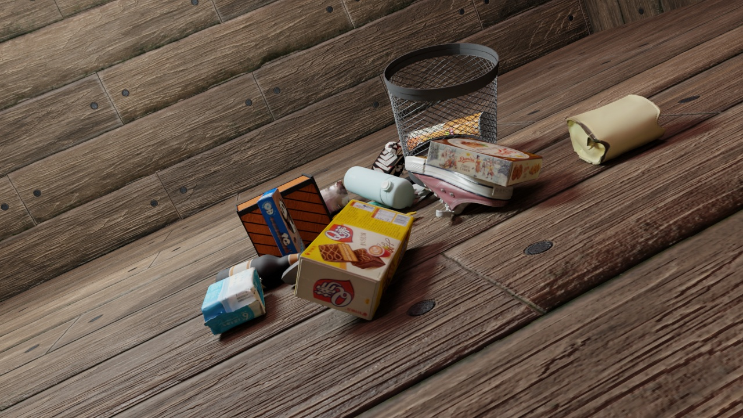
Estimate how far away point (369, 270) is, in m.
0.733
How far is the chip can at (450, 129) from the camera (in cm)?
128.0
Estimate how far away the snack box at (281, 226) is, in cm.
105.3
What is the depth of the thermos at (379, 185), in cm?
117.0
